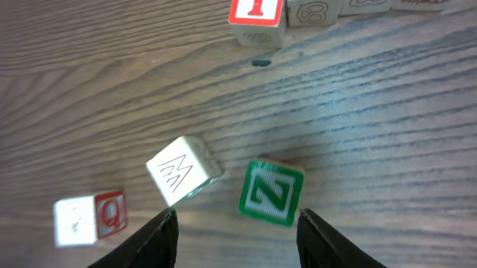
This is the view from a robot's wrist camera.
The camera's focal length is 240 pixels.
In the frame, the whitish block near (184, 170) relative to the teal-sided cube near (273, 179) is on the left.
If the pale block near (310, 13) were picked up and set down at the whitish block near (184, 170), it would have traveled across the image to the left.
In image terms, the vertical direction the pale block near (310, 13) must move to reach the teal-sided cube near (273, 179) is down.
